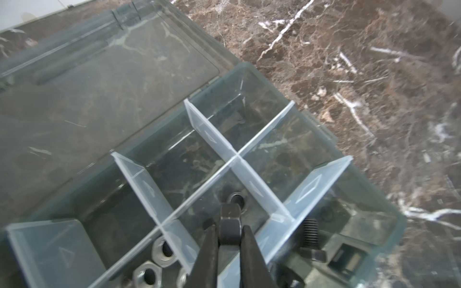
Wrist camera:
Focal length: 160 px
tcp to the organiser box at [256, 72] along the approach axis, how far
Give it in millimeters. 116mm
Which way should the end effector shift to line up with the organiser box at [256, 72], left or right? right
